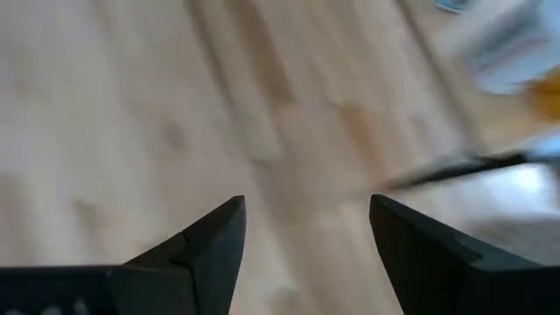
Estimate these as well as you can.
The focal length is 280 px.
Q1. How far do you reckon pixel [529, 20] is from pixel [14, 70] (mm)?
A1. 451

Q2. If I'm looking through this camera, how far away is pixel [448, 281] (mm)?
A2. 63

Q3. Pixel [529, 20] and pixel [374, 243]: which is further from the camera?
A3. pixel [374, 243]

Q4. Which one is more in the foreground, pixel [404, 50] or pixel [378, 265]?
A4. pixel [378, 265]

